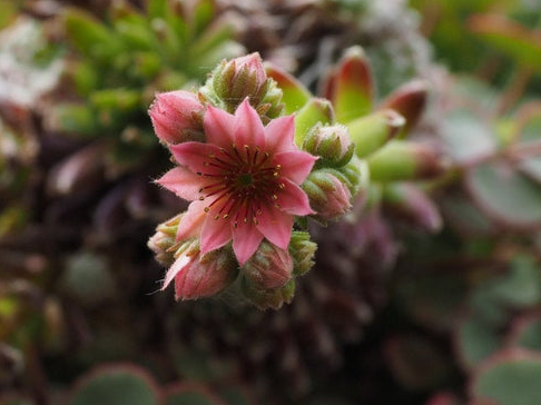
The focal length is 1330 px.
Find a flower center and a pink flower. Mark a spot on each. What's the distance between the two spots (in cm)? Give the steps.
Flower center: at (239, 184), depth ≈ 19.6 cm
Pink flower: at (241, 181), depth ≈ 19.6 cm
Offset in the image plane ≈ 0.0 cm
Depth offset = 19.6 - 19.6 = 0.0 cm
Distance = sqrt(offset in the image plane^2 + depth offset^2) = sqrt(0.0^2 + 0.0^2) = 0.0 cm
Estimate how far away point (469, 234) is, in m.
0.299
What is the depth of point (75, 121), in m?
0.265
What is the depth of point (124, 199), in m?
0.263
